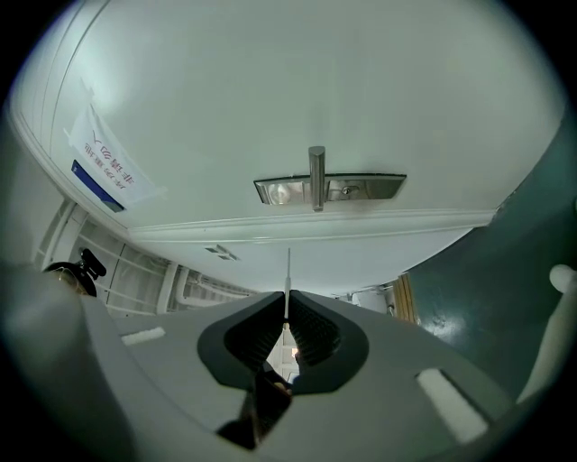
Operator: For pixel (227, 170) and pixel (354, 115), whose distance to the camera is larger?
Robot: pixel (227, 170)
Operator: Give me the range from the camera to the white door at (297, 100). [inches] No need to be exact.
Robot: about 5 inches
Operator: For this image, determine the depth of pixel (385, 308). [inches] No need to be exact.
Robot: about 70 inches
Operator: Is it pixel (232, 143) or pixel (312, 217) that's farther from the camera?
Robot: pixel (312, 217)
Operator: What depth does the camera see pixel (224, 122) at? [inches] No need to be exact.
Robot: about 6 inches
